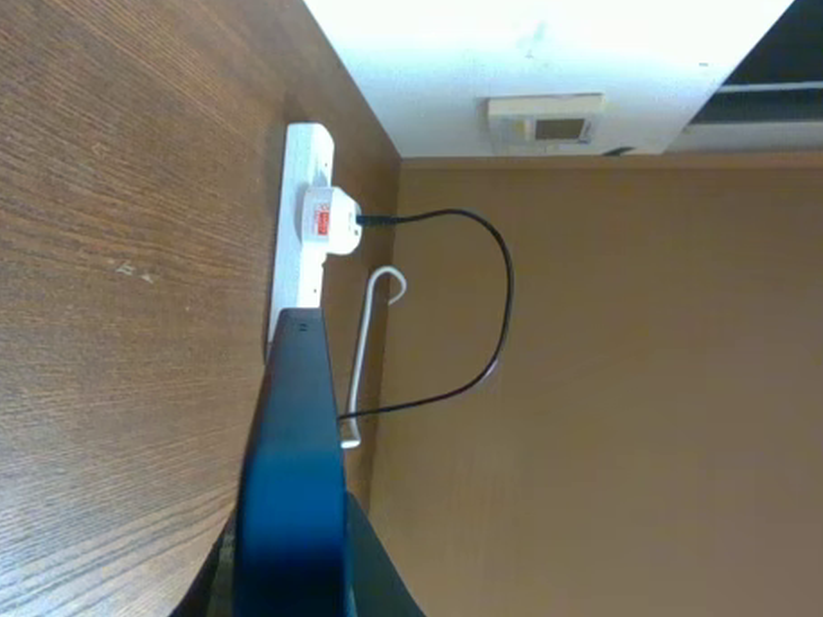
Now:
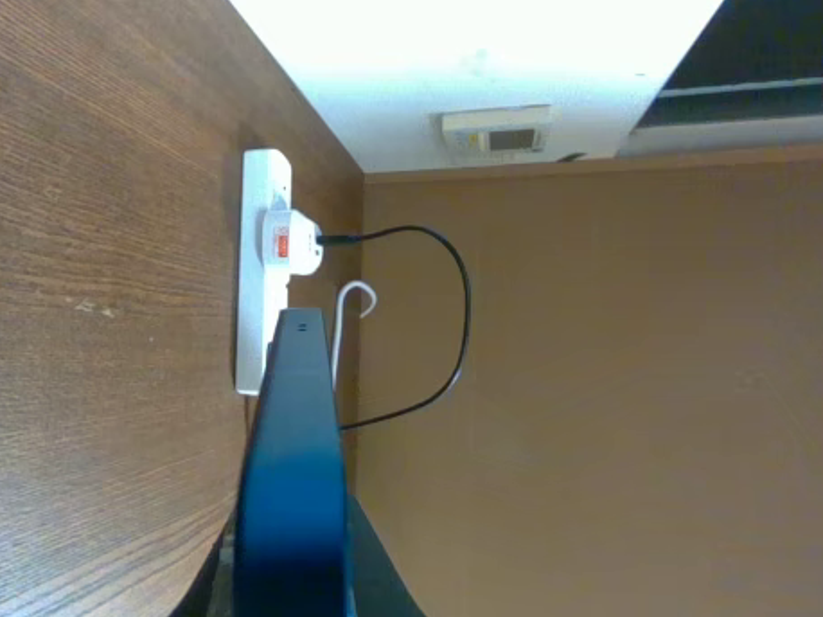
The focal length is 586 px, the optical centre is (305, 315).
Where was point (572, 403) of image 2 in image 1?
[600, 404]
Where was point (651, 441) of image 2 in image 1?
[680, 447]
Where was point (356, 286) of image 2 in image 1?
[387, 272]
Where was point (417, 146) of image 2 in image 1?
[459, 131]
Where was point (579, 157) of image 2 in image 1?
[626, 151]
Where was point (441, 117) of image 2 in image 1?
[487, 102]
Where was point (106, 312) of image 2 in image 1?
[146, 277]
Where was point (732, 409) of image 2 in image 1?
[768, 420]
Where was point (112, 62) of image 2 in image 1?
[165, 20]
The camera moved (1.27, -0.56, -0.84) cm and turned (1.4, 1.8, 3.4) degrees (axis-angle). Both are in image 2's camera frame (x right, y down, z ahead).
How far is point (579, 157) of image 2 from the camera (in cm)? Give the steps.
In image 1: (626, 151)
Lens distortion: small
With the camera's turn undone = (626, 151) rotated by (-1.4, -1.8, -3.4) degrees = (591, 151)
Shift in x = 591 - 579 = 12 px
Pixels from centre = 591 - 305 = 286 px
Depth = (focal length * move right - pixels from centre * move ahead) / shift = (586 * 1.27 - 286 * (-0.84)) / 12 = (744.22 - (-240.24)) / 12 = 984.46 / 12 = 82.0 cm
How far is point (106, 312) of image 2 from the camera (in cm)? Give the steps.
In image 1: (146, 277)
Lens distortion: small
With the camera's turn undone = (146, 277) rotated by (-1.4, -1.8, -3.4) degrees = (125, 301)
Shift in x = 125 - 106 = 19 px
Pixels from centre = 125 - 305 = -180 px
Depth = (focal length * move right - pixels from centre * move ahead) / shift = (586 * 1.27 - (-180) * (-0.84)) / 19 = (744.22 - 151.2) / 19 = 593.02 / 19 = 31.2 cm
